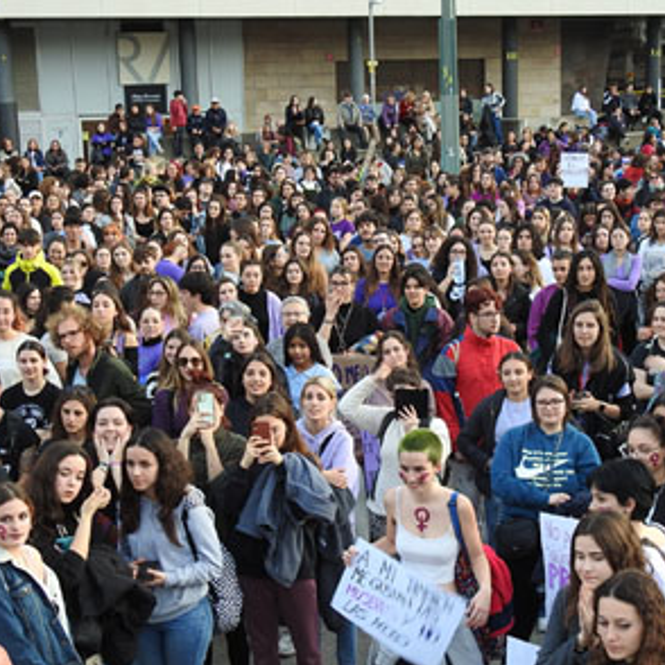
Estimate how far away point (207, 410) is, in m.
6.344
